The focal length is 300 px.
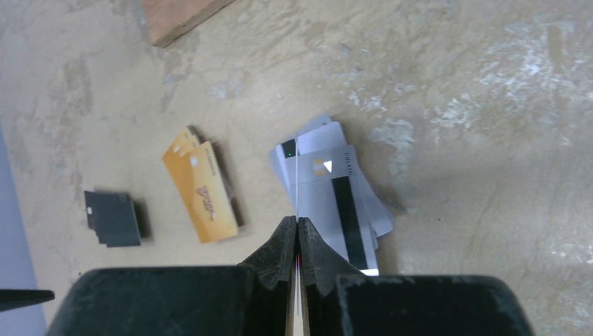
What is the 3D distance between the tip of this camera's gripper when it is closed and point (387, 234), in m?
0.081

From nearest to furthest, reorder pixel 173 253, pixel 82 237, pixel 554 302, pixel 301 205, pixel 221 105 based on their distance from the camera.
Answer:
pixel 554 302
pixel 301 205
pixel 221 105
pixel 173 253
pixel 82 237

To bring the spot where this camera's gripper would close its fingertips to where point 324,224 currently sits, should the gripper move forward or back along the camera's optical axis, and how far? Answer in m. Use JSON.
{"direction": "forward", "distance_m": 0.058}

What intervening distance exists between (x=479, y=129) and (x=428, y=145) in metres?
0.028

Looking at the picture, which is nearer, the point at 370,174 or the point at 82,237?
the point at 370,174

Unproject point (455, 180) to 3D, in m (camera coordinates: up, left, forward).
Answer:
(-0.005, -0.089, 0.175)

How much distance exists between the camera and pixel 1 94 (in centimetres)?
57.8

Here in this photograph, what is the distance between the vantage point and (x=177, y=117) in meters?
0.304

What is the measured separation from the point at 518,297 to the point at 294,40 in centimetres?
21.5

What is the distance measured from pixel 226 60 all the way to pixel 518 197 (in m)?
0.232

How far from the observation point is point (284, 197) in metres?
0.244

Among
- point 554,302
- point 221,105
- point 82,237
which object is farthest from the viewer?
point 82,237

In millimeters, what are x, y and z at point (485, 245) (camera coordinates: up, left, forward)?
(-42, -105, 171)

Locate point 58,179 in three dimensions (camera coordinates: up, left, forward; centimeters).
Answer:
(-1.2, 39.4, 48.4)

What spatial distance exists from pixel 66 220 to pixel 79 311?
58.6 cm

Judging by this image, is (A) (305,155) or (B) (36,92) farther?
(B) (36,92)

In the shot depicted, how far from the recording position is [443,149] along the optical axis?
17.7 cm

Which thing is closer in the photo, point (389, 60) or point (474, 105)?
point (474, 105)

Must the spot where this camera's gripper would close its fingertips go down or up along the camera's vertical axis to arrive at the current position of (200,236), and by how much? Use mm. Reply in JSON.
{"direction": "down", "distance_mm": 35}

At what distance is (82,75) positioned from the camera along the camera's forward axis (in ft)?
1.309

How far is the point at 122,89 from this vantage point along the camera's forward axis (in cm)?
35.1

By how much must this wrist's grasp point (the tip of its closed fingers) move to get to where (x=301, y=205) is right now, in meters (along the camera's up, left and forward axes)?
(0.003, -0.001, 0.068)

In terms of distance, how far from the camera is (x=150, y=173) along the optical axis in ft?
1.118

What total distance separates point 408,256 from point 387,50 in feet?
0.431

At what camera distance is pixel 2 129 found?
598mm

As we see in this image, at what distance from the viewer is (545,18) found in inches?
5.71

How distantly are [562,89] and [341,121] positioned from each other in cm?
11.8
